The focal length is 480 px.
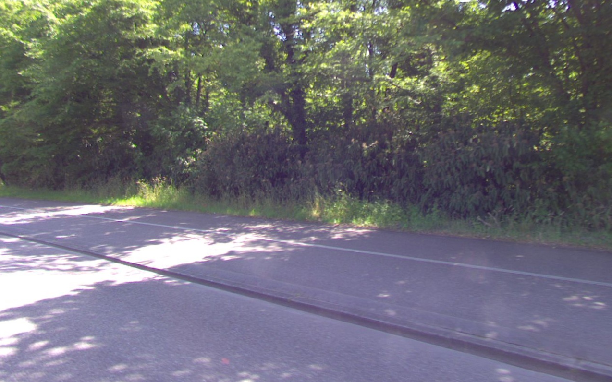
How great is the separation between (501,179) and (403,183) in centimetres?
267

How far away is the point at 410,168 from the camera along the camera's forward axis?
1247 cm

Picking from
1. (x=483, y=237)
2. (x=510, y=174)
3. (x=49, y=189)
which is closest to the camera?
(x=483, y=237)

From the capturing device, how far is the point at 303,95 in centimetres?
1680

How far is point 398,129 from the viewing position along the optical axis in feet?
44.6

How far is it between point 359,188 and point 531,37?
20.6 ft

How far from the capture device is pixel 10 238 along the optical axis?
11.4 m

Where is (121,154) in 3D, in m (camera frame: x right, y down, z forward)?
(-9.55, -1.86, 24.84)

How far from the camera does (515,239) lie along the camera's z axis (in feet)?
26.7

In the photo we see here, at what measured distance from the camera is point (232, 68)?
1190 centimetres

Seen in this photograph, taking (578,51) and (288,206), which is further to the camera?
(288,206)

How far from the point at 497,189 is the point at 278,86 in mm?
7184

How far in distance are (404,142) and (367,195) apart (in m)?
1.83

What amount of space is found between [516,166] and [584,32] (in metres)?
3.15

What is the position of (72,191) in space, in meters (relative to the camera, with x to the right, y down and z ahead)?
(-12.04, 0.00, 24.92)

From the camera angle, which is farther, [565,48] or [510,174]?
[565,48]

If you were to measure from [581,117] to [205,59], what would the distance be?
893 cm

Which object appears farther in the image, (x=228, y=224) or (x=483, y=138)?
(x=228, y=224)

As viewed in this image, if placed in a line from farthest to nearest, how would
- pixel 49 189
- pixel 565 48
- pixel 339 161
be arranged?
pixel 49 189 → pixel 339 161 → pixel 565 48

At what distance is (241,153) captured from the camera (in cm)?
1646

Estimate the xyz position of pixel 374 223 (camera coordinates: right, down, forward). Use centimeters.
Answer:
(151, 69, 1058)

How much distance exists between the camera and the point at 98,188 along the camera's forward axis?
952 inches

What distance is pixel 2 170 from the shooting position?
111 feet
